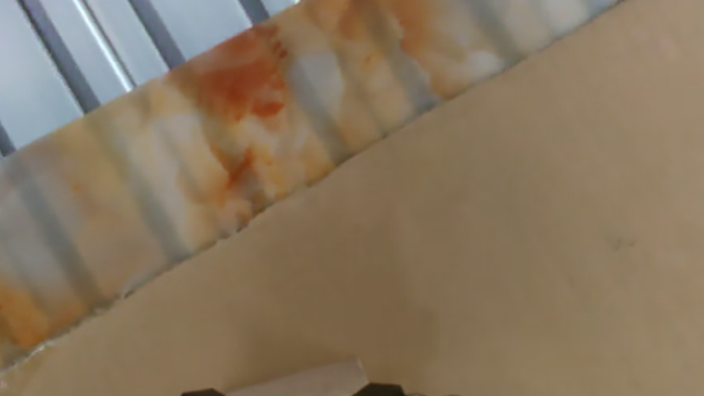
From where the picture was taken, point (188, 258) is about 0.298 meters away.
Point (307, 294) is at a depth of 0.295 meters.
The camera depth at point (15, 219) is 0.296 meters.
In camera coordinates, point (527, 246) has a depth of 0.299 meters.
